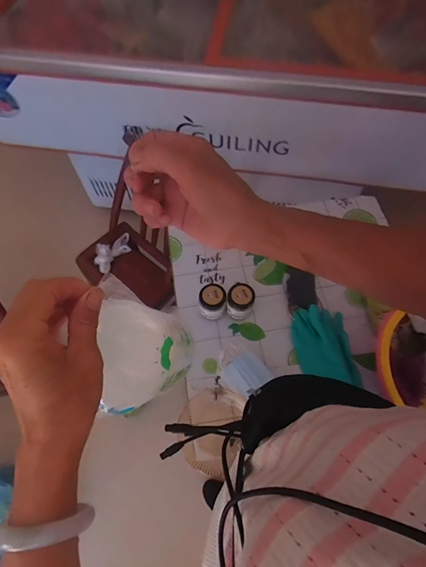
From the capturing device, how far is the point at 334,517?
0.206 metres

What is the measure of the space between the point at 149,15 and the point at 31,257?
5.621 feet

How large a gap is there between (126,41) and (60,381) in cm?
139.8

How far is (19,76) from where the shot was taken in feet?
3.672

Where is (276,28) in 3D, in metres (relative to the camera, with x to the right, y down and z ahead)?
(0.248, -0.989, 1.307)

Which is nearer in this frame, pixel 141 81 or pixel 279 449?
pixel 279 449

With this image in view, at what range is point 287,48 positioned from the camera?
1307 millimetres

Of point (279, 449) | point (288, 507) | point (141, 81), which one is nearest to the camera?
point (288, 507)

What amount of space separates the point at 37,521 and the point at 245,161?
1.246 meters

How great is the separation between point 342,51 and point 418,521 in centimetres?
142.0

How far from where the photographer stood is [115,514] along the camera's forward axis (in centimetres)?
114.1

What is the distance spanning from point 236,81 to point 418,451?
1027mm

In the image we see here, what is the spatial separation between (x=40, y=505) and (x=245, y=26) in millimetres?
1629

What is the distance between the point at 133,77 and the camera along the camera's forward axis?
105.0 centimetres

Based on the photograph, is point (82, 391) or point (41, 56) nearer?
point (82, 391)

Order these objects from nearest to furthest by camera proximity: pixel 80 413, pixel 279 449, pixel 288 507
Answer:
pixel 80 413
pixel 288 507
pixel 279 449

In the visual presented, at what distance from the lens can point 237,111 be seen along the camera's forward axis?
3.494 feet

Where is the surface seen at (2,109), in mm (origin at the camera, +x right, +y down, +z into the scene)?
(-778, -638, 1217)

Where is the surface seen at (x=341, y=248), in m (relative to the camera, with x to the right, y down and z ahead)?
(0.108, -0.029, 0.272)

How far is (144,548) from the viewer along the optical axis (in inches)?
44.21

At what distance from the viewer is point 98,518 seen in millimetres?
1103

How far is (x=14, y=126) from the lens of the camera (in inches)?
49.95

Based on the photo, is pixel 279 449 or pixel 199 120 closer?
pixel 279 449
